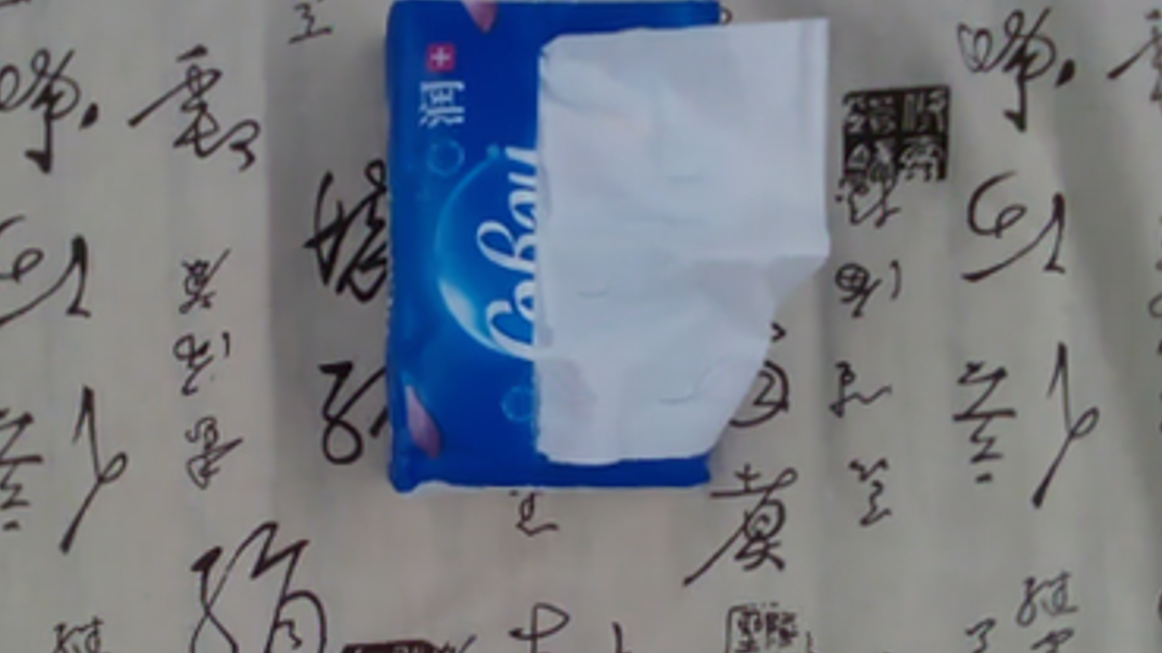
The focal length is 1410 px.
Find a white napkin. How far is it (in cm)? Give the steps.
Location: (683, 111)
Opposite edges: (681, 29), (681, 456)
Span in pixels = 456 - 29 = 427 px
Real span ≈ 11.7 cm
Distance from the camera = focal length × real span / span in pixels = 1410 × 11.7 / 427 = 38.6 cm
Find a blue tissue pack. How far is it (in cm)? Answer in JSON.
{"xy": [460, 42], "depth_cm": 39.5}
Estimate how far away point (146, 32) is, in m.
0.44
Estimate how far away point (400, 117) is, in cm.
39.9
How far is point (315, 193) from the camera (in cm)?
44.2
